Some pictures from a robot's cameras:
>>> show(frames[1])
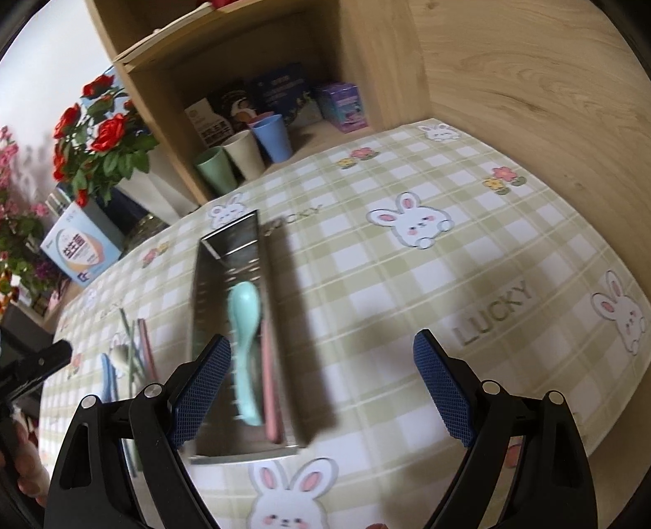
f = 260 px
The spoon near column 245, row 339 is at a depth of 22.6 cm.
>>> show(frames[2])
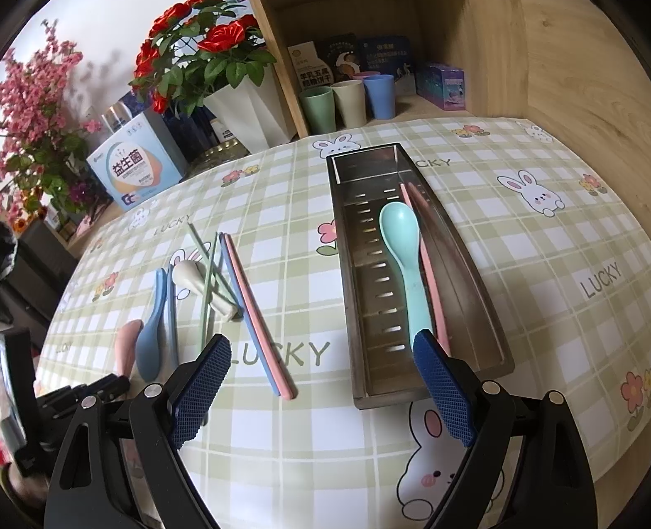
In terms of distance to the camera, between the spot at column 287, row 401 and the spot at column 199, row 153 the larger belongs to the spot at column 199, row 153.
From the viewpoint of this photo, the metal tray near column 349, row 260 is 19.0 cm away.
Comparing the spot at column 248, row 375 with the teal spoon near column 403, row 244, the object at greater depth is the teal spoon near column 403, row 244.
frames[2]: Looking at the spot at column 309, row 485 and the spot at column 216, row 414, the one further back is the spot at column 216, row 414.
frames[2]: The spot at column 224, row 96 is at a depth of 38.0 cm.
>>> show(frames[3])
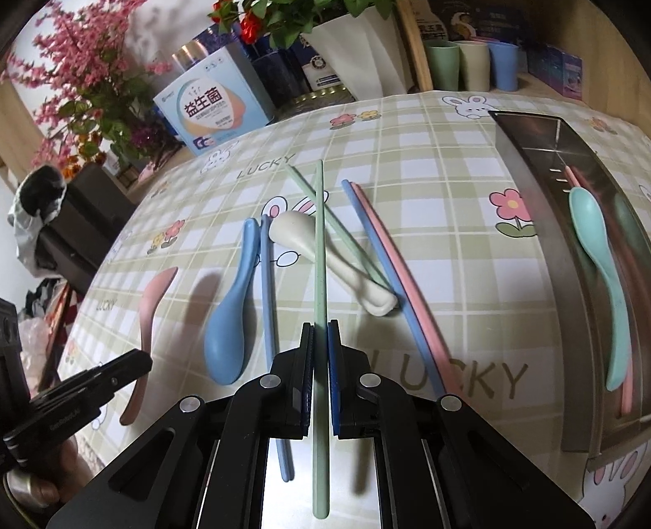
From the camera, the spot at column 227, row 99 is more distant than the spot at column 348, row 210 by 26.4 cm.
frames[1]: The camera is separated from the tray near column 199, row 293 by 26.7 cm.
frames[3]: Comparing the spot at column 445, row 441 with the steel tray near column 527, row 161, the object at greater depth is the steel tray near column 527, row 161.
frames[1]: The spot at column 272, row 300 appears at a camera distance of 24.7 cm.
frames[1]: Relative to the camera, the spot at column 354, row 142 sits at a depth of 47.1 cm.
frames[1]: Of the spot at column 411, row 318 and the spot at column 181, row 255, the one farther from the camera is the spot at column 181, row 255.
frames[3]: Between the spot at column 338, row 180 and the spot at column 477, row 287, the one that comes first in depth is the spot at column 477, row 287.
